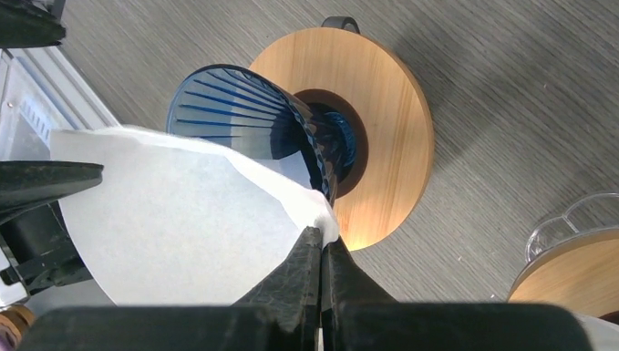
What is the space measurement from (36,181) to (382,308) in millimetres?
131

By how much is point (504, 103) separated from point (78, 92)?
45.6 centimetres

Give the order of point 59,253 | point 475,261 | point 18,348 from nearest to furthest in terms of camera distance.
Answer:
point 18,348, point 475,261, point 59,253

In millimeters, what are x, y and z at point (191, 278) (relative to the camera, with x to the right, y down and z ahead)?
(-45, 39, 151)

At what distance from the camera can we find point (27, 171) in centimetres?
12.5

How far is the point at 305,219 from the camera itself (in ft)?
0.45

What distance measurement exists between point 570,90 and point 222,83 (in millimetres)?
198

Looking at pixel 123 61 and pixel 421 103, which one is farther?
pixel 123 61

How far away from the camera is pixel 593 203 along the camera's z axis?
22.7 cm

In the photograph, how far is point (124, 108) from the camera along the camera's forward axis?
441 mm

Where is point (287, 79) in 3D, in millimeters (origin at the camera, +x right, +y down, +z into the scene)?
(-11, -51, 213)

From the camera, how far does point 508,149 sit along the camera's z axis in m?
0.25

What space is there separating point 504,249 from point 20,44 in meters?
0.28

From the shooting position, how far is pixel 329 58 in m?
0.20

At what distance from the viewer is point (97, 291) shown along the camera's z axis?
0.55m

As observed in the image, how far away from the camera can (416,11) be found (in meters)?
0.26

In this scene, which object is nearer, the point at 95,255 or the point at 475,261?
the point at 95,255

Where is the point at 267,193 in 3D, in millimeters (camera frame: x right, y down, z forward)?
(-15, 7, 149)

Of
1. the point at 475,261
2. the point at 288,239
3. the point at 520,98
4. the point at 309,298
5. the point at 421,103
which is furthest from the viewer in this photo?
the point at 475,261

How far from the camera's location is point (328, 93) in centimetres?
20.2

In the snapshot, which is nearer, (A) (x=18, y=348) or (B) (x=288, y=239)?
(A) (x=18, y=348)

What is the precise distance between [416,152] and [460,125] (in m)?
0.09

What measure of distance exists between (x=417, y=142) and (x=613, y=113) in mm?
128
